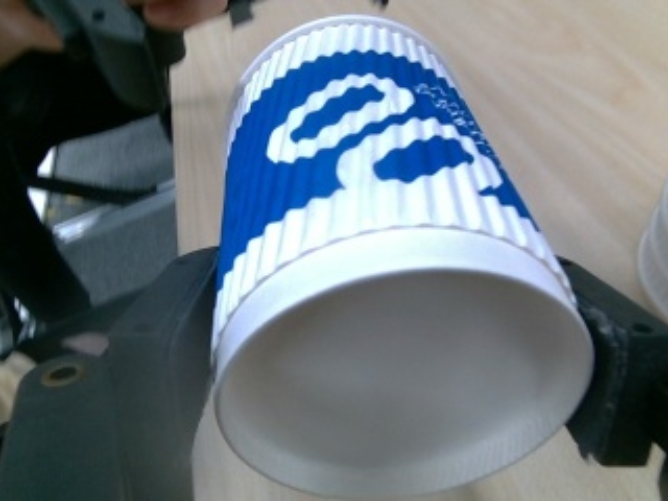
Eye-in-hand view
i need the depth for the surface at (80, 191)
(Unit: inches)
Approximately 48.0 in.

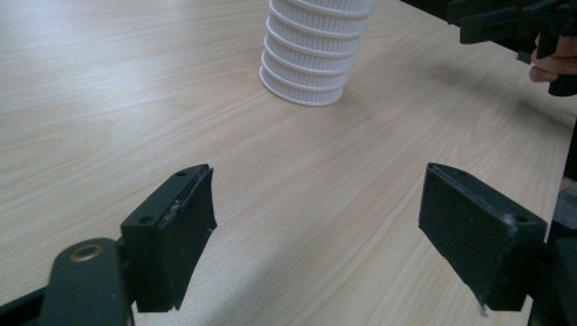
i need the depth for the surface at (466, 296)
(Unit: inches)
Approximately 6.1 in.

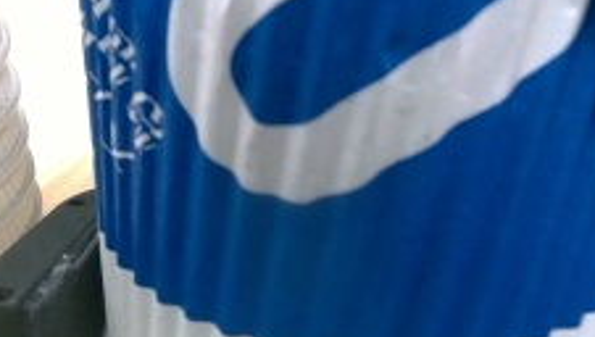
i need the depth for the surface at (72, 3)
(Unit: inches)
Approximately 15.3 in.

